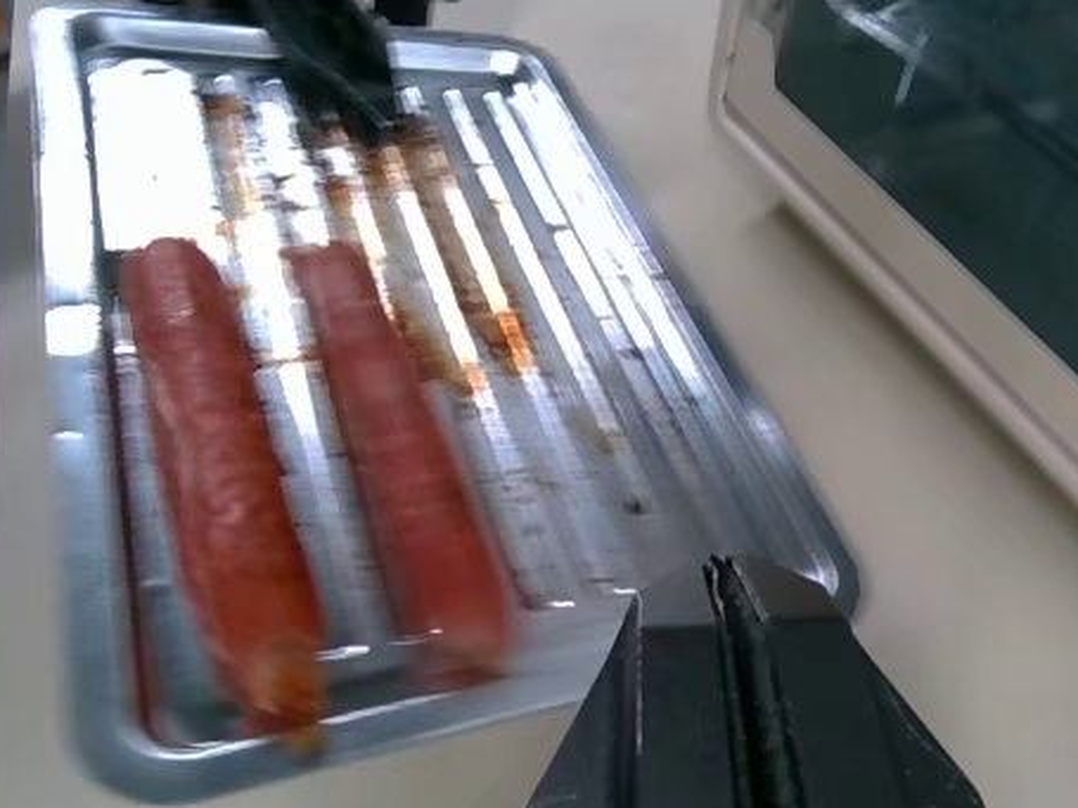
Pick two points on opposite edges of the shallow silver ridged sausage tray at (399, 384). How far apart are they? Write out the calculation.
Physical size ~ 16.5 cm
Edges: (55, 408), (731, 362)
Apparent size = sqrt((731 - 55)**2 + (408 - 362)**2) = 678 px
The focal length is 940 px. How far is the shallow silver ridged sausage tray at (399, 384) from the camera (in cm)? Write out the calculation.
Distance = focal length * physical size / apparent size = 940 * 16.5 / 678 = 22.9 cm
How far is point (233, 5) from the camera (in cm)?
29.6
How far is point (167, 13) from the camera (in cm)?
28.6
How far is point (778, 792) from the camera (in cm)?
6.4
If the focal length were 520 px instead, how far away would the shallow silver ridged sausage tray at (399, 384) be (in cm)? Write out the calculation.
Distance = focal length * physical size / apparent size = 520 * 16.5 / 678 = 12.7 cm
